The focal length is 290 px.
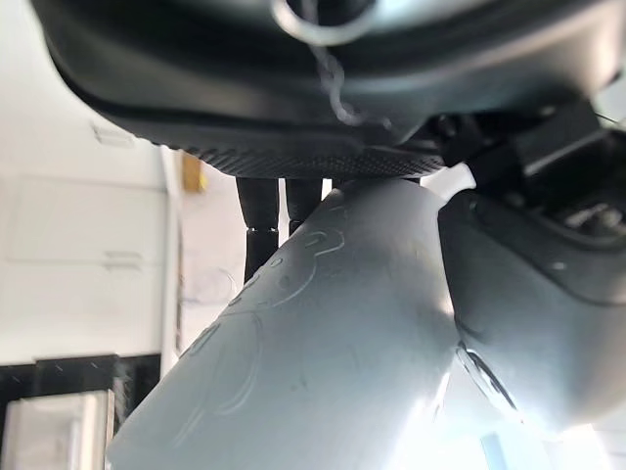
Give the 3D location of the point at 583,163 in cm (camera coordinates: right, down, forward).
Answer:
(3.9, -1.3, 4.4)

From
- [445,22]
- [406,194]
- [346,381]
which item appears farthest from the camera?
[406,194]

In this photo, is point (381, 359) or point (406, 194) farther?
point (406, 194)

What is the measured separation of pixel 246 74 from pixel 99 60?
2.1 centimetres

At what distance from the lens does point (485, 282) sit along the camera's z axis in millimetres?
56

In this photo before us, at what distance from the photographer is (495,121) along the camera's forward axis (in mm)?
49

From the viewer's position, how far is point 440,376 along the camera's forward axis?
6.6 cm

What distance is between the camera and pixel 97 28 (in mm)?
38

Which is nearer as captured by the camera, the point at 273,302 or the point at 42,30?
the point at 42,30

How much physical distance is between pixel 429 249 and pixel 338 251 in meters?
0.027

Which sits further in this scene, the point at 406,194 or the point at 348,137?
the point at 406,194

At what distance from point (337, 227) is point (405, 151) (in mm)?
32

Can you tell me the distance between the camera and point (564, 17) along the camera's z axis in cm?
3.4

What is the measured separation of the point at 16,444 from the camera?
85.2 centimetres

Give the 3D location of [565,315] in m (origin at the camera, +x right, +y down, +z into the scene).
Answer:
(0.036, 0.010, 0.044)

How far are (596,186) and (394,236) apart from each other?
4.6 centimetres

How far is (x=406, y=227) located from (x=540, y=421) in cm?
5.4

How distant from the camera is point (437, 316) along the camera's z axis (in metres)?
0.072

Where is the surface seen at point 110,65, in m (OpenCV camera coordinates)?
(-0.032, -0.027, 0.043)

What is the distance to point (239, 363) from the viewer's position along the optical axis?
0.062 metres

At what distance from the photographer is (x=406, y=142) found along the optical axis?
2.33 inches

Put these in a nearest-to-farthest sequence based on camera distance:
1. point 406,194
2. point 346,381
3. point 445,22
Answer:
point 445,22 < point 346,381 < point 406,194

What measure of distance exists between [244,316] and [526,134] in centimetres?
6.7
